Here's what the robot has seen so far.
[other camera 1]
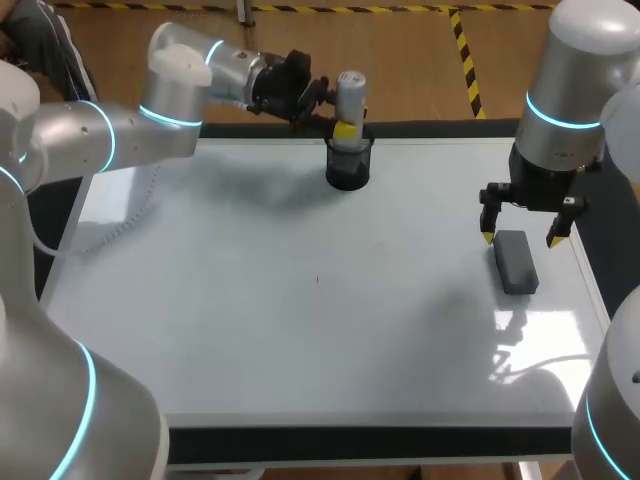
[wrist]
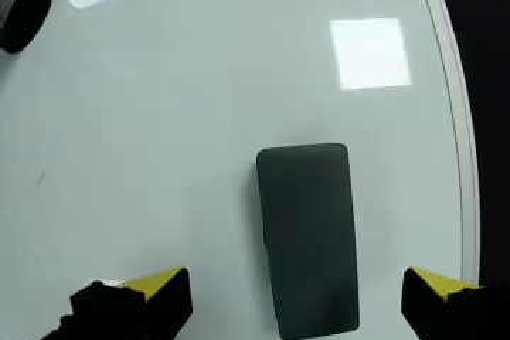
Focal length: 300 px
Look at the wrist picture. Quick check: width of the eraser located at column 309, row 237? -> around 5 cm
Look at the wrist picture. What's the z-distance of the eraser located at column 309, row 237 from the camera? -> around 15 cm
